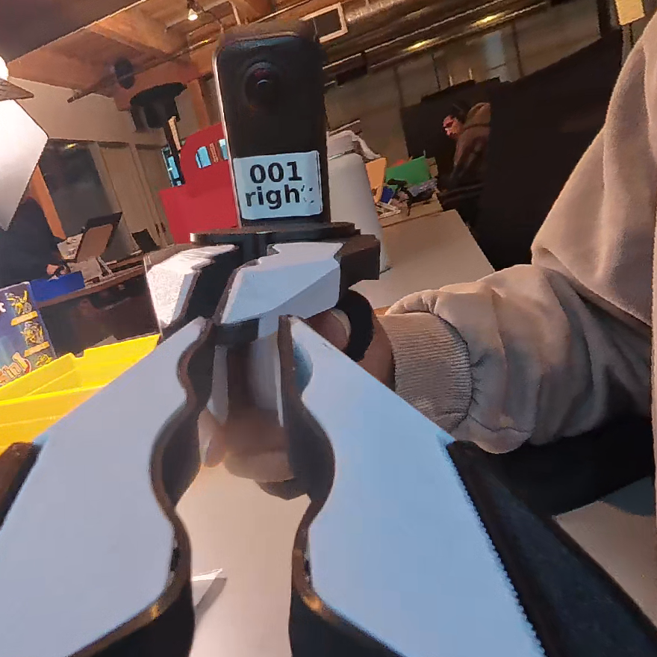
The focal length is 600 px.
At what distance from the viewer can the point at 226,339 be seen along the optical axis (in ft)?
0.488

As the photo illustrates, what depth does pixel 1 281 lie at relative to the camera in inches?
34.01

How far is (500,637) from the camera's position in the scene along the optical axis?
6.7 cm

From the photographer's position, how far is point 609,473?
0.392 m

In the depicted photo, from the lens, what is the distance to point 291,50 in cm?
25.7

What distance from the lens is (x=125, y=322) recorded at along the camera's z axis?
3701 mm
